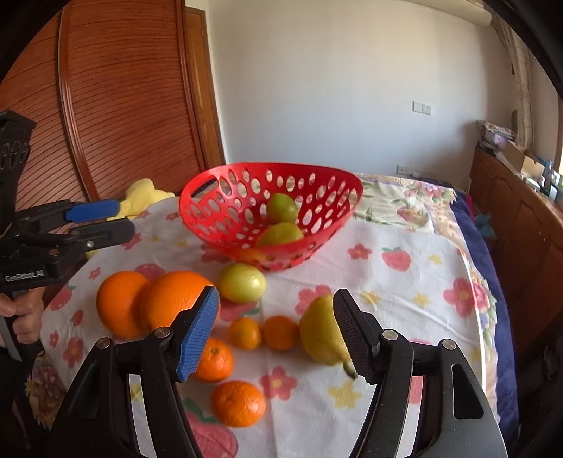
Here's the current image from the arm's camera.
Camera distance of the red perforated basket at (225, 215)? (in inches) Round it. 14 in
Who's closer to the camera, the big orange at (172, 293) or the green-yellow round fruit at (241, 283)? the big orange
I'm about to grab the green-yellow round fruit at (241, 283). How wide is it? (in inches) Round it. 2 in
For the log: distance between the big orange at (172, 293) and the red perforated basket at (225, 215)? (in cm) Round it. 19 cm
